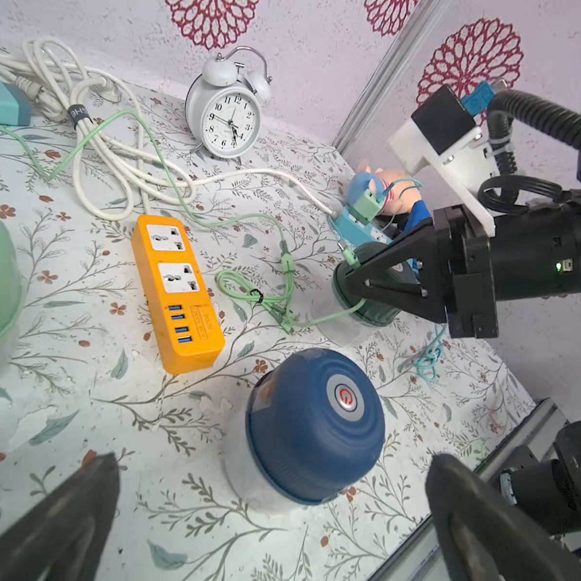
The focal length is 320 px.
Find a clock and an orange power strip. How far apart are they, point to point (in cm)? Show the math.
Clock: pixel (227, 93), depth ≈ 44.9 cm
Orange power strip: pixel (189, 333), depth ≈ 27.4 cm
Offset across the image ≈ 28.7 cm
Depth offset = 44.9 − 27.4 = 17.5 cm
Straight-line distance = √(offset across the image² + depth offset²) = √(28.7² + 17.5²) = 33.6 cm
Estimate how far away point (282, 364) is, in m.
0.223
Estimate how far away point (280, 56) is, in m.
0.678
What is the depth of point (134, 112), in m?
0.473
